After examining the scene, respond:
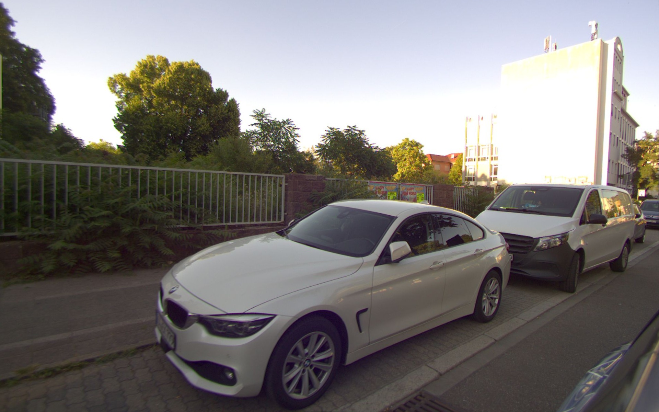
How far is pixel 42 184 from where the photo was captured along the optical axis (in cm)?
551

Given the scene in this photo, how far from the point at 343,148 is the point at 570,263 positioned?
56.0 ft

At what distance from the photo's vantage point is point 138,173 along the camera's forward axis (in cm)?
633

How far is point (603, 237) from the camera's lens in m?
6.41

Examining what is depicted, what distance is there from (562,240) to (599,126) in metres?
50.7

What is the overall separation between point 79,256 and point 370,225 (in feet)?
14.4

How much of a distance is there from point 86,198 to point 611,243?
952cm

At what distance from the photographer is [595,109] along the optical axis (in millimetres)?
44340

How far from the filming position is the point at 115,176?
5504mm

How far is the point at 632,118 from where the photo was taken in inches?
2334

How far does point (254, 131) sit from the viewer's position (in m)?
22.0

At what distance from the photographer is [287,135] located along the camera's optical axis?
23.7m

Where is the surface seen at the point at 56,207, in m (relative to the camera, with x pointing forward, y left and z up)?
(5.39, 4.26, -0.09)

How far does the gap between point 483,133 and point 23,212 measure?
2732 inches

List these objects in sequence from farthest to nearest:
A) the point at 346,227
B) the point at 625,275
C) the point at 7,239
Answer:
the point at 625,275 > the point at 7,239 > the point at 346,227

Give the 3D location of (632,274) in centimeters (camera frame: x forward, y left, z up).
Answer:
(710, -640, -145)

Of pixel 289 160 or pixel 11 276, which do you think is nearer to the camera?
pixel 11 276

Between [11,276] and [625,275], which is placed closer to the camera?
[11,276]

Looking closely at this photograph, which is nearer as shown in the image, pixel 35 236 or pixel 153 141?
pixel 35 236

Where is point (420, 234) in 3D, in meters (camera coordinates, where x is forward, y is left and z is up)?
(4.16, -1.16, -0.38)

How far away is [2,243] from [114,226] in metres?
1.36

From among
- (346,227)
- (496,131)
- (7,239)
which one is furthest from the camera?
(496,131)

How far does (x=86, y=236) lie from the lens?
537 centimetres
